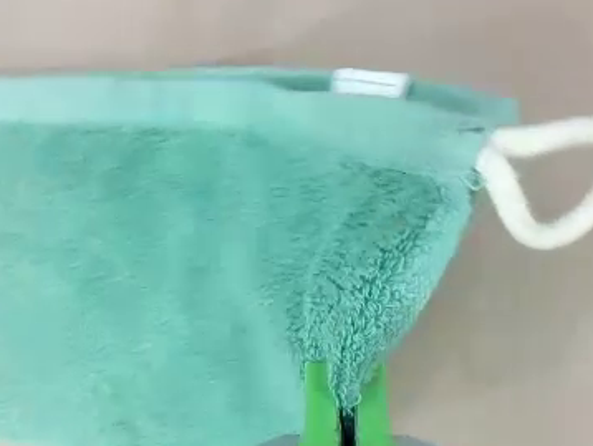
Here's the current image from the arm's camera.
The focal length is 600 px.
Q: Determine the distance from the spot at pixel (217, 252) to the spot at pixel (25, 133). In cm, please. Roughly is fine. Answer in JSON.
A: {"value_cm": 10}
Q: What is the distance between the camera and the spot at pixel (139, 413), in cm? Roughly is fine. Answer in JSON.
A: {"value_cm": 26}
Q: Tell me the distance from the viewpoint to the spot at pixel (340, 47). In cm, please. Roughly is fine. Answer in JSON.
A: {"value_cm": 23}
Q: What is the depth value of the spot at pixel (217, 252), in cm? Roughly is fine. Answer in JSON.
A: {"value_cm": 24}
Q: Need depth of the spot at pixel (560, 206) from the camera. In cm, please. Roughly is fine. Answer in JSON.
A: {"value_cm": 24}
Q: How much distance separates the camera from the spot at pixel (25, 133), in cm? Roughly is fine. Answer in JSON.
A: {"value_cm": 24}
